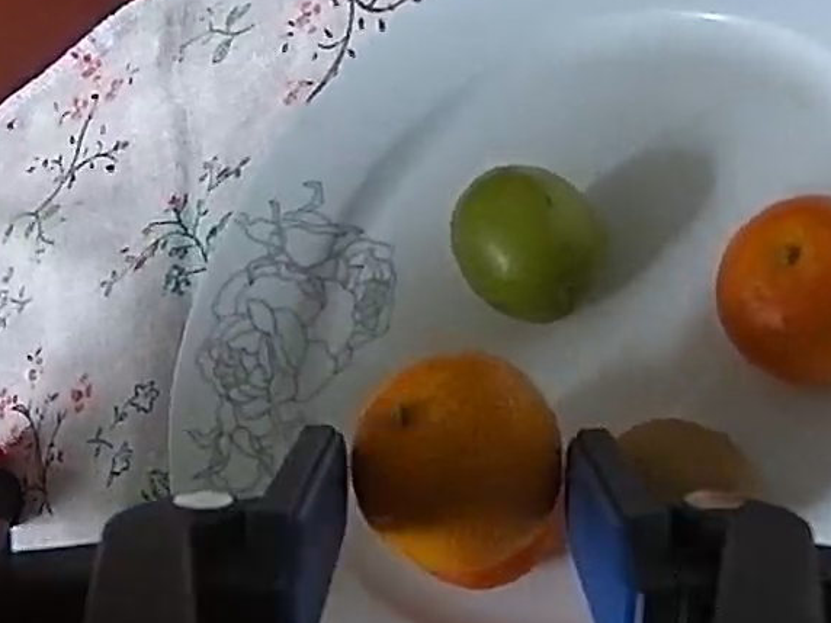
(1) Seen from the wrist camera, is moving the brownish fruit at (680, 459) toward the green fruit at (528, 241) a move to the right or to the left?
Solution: Left.
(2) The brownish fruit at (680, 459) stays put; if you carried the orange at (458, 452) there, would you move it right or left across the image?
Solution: Right.
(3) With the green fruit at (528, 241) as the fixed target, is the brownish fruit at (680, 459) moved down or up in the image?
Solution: Up.
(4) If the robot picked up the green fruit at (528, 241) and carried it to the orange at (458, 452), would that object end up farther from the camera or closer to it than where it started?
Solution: Closer.
